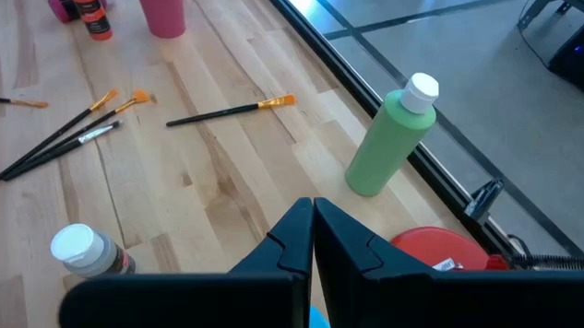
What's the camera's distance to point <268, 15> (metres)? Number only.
0.566
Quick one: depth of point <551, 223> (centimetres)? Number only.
138.8
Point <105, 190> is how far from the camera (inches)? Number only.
13.3
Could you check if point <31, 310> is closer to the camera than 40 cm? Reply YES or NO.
YES
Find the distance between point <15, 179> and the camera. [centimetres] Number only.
33.1
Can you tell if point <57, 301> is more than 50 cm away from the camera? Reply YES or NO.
NO
